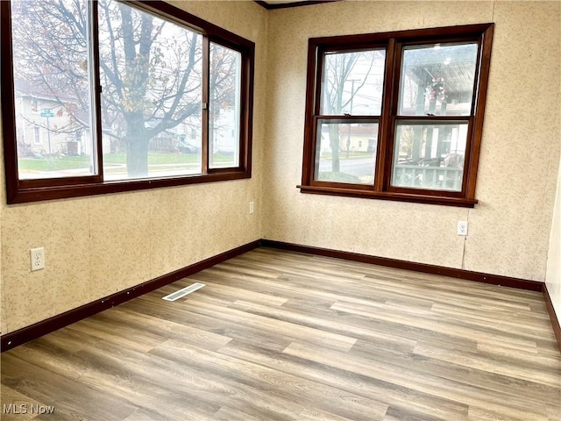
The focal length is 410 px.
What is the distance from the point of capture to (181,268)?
3.31 m

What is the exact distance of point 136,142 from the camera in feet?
9.29

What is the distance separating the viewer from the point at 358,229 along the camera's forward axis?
396cm

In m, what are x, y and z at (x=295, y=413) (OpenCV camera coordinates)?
(0.06, 0.84, 1.70)

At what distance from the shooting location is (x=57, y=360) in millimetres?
2023

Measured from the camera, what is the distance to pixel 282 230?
436 centimetres

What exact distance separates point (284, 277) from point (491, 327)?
156cm

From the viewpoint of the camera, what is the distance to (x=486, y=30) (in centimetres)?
329

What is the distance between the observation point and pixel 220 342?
7.48 ft

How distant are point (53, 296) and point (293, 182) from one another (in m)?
2.51

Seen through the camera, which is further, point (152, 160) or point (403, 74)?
point (403, 74)

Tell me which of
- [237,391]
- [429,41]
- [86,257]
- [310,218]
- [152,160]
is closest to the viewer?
[237,391]

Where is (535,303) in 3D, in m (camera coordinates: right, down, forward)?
(1.91, 0.69, 3.07)

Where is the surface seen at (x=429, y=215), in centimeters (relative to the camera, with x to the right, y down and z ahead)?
(132, 4, 366)

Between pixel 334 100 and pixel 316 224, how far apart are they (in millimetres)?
1237

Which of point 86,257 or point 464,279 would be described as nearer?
point 86,257

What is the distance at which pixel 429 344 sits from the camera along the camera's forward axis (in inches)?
92.7

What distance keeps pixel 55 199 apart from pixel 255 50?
2496 mm

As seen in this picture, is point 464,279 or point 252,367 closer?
point 252,367

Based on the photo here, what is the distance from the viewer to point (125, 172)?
9.08ft

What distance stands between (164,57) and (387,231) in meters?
2.42

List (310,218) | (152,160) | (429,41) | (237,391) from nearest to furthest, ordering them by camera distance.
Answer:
(237,391), (152,160), (429,41), (310,218)

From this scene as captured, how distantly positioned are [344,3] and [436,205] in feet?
6.66
